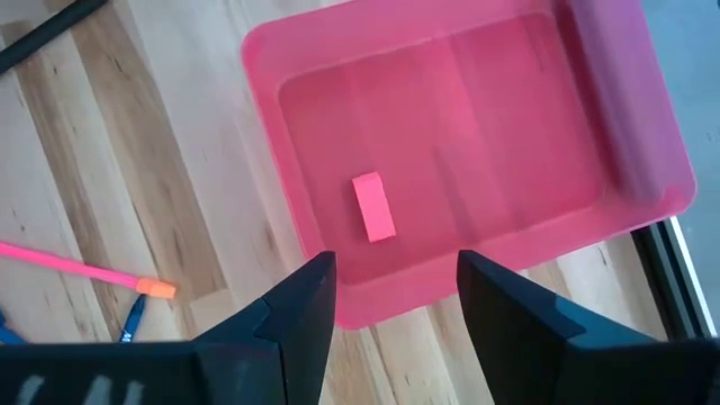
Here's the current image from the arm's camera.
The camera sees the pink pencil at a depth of 0.259 m.
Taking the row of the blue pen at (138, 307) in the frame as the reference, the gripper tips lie above it.
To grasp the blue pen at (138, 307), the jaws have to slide left.
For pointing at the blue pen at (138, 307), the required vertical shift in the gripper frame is down.
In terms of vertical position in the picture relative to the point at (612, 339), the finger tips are further up.
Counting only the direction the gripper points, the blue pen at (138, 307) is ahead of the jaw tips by 0.121 m.
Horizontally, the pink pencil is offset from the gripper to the left.
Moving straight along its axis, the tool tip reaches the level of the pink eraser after 0.167 m.
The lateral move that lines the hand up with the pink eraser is 0.010 m left.
